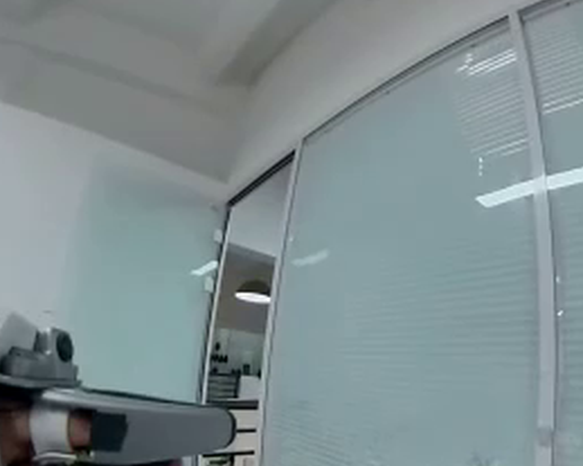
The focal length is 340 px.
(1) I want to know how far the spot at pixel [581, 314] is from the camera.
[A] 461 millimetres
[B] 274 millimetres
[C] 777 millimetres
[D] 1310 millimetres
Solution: A
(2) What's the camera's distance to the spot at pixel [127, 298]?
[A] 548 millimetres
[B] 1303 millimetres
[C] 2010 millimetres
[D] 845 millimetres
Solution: C
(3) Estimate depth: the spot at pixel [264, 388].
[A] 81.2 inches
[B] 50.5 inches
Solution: B
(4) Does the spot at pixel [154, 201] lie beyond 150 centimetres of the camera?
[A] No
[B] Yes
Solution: B
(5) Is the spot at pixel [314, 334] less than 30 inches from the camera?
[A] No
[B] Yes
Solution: A
